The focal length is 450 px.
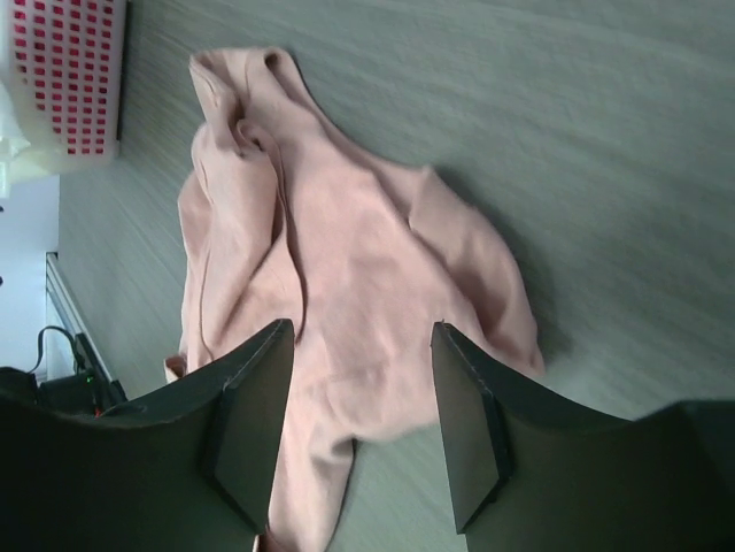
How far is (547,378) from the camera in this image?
18.2 cm

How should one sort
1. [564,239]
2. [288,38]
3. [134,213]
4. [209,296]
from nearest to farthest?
[564,239] → [288,38] → [209,296] → [134,213]

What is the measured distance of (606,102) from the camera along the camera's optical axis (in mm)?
156

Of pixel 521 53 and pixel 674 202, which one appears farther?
pixel 521 53

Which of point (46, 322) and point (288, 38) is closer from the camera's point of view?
point (288, 38)

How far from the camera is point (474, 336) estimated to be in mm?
175

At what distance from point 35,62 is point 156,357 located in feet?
0.957

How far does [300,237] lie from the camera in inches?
10.34

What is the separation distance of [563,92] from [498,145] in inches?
1.20

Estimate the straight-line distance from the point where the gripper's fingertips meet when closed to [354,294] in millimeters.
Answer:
84

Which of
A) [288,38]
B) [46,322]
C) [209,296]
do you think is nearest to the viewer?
[288,38]

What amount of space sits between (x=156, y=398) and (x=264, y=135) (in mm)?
216

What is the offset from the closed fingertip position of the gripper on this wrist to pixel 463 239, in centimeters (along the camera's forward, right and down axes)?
(3.7, 4.2, -3.3)

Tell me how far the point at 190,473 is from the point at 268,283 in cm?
22.4

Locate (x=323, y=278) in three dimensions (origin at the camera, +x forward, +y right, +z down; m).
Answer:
(0.254, -0.026, 0.002)

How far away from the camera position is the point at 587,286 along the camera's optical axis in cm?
16.7

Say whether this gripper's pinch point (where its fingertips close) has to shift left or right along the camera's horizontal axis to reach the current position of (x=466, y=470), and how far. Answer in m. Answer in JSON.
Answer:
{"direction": "right", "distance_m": 0.024}

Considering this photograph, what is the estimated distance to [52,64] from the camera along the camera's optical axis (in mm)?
391

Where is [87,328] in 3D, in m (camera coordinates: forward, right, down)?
(0.658, -0.416, 0.078)

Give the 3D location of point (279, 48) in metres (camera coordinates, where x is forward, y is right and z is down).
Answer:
(0.277, -0.056, -0.140)

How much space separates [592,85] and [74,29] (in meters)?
0.442

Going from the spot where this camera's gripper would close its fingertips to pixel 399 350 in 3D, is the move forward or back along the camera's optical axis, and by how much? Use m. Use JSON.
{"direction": "forward", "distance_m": 0.063}

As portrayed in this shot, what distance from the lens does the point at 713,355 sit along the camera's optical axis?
14.3cm

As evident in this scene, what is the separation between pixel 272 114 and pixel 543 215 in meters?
0.168

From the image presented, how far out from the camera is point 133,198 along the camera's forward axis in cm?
47.5

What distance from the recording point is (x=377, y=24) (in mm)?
222
